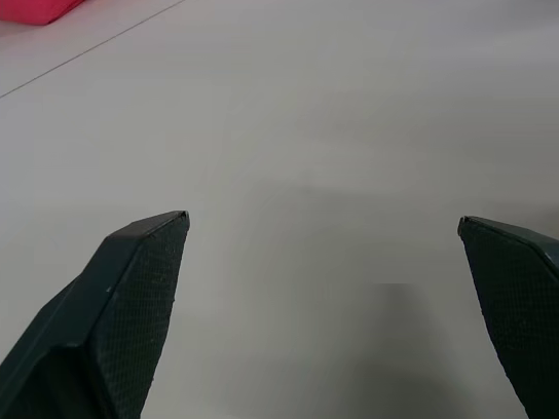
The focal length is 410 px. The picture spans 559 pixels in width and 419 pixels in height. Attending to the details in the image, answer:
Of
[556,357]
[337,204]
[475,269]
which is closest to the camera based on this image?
[556,357]

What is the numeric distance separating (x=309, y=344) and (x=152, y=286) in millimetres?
50

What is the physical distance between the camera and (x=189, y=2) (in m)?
0.33

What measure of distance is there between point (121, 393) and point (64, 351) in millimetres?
13

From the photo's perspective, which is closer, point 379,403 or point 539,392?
point 539,392

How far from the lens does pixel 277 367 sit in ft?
0.35

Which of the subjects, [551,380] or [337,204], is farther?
[337,204]

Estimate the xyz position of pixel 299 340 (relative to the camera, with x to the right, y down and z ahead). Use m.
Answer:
(0.005, 0.035, 0.110)

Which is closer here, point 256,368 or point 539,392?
point 539,392

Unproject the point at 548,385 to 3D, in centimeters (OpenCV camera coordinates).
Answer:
(4.5, 3.0, 6.5)

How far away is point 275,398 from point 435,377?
38mm

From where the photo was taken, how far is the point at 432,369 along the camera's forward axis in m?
0.09

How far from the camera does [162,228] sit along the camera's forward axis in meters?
0.08

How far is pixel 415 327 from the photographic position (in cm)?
10.3

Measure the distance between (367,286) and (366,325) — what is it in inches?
0.49

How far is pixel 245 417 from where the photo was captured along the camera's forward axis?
0.316 ft

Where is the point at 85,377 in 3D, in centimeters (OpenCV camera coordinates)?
(-2.8, 2.4, 6.0)

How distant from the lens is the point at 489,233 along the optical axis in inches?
3.40

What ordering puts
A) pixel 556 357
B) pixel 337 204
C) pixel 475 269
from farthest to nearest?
pixel 337 204 → pixel 475 269 → pixel 556 357

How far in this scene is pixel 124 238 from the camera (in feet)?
0.25

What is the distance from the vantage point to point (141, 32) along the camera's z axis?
0.31 meters

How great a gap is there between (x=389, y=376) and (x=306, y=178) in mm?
81
